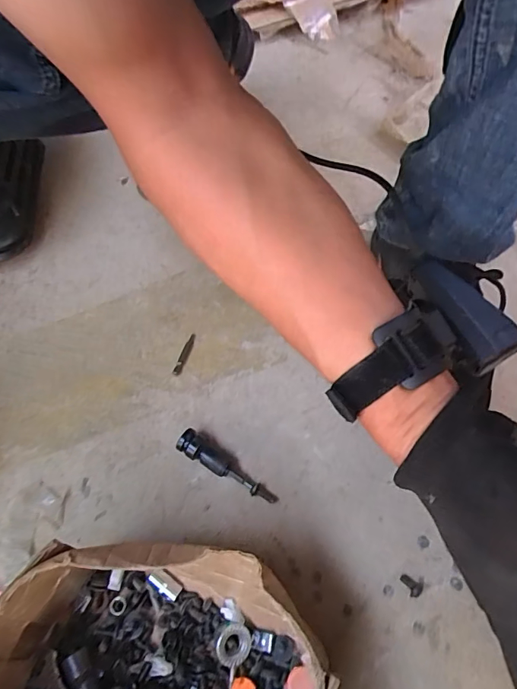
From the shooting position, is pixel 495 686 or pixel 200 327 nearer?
pixel 495 686

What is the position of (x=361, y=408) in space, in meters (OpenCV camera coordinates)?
(0.053, 0.033, 0.237)

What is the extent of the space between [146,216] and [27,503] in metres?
0.357

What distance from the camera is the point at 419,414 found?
225 millimetres

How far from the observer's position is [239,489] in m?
0.381

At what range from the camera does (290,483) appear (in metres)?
0.386

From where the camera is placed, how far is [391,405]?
229 mm

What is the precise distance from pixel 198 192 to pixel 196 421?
0.228m

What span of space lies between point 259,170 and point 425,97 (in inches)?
21.89

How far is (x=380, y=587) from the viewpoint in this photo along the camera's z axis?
0.343 meters

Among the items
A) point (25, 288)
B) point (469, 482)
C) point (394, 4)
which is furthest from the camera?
point (394, 4)

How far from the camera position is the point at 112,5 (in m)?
0.205

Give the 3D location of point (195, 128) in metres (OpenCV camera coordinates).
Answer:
(-0.035, -0.119, 0.252)

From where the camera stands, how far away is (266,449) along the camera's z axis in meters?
0.401

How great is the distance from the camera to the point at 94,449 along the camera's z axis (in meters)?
0.402

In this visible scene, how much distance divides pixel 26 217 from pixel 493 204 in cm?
47.7

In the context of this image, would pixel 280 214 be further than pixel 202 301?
No

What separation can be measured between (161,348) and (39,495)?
6.87 inches

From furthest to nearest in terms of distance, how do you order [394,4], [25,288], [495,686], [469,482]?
[394,4]
[25,288]
[495,686]
[469,482]

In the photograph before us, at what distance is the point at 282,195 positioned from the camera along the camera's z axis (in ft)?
0.827

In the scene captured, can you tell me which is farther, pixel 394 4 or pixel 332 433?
pixel 394 4

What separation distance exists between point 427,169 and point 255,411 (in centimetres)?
23.9

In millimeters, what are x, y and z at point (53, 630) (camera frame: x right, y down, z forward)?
(-149, 209, 317)
